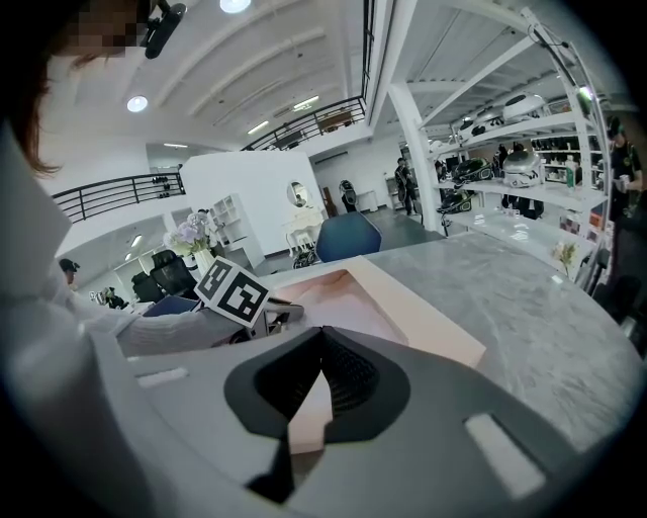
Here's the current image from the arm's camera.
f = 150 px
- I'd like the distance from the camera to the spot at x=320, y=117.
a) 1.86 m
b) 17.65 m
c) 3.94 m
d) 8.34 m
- c)
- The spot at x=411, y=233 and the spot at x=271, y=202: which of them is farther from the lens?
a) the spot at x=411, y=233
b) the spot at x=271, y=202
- b)
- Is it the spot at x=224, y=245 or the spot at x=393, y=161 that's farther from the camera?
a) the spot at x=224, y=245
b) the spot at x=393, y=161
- b)
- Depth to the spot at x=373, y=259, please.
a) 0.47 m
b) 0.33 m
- a)
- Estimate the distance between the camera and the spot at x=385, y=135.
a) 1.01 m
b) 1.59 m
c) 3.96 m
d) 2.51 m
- c)
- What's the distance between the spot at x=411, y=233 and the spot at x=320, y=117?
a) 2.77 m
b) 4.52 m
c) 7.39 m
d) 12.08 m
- b)
